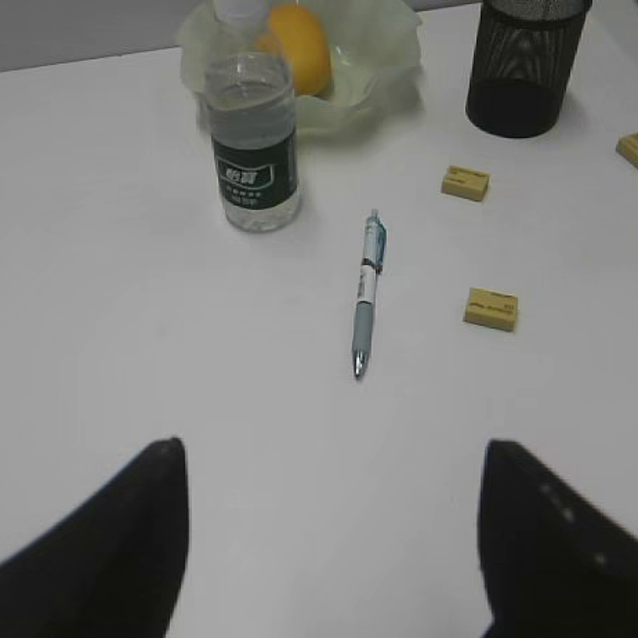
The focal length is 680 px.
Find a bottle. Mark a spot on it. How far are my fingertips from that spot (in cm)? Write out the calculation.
Where the fingertips would meet: at (332, 507), depth ≈ 12.0 cm
Bottle: at (250, 93), depth ≈ 41.7 cm
Forward = object depth − fingertip depth = 41.7 − 12.0 = 29.7 cm
Right of the fingertips ≈ -4.3 cm
Down from the fingertips ≈ -16.6 cm
Straight-line distance = √(forward² + right² + down²) = √(29.7² + (-4.3)² + (-16.6)²) = 34.3 cm
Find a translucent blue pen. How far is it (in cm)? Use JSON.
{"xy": [376, 234], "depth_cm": 48.8}
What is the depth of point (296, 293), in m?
0.466
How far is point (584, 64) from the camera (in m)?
0.637
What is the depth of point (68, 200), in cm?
53.4
